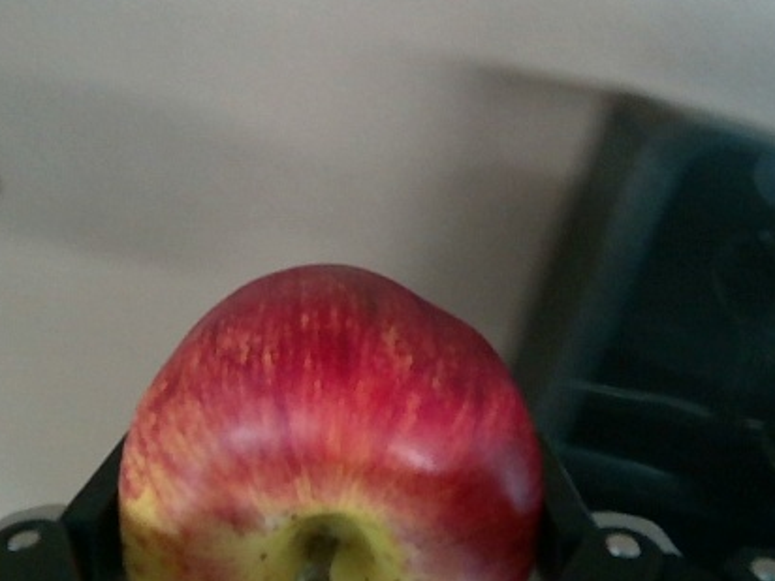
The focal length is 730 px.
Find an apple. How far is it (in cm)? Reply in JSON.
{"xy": [330, 474], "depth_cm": 10.5}
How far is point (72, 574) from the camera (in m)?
0.100
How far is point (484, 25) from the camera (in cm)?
27.7
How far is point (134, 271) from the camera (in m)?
0.328
